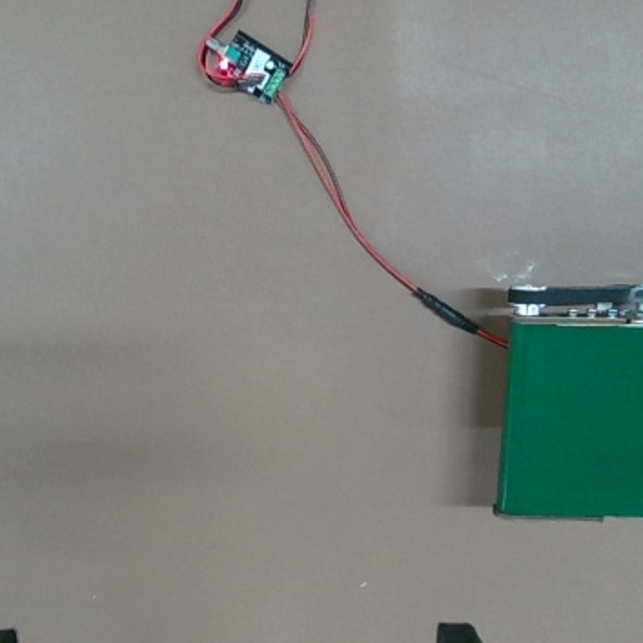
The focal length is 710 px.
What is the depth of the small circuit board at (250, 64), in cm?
54.6
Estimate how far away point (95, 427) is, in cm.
61.8
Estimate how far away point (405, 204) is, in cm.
56.3
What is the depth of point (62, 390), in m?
0.612
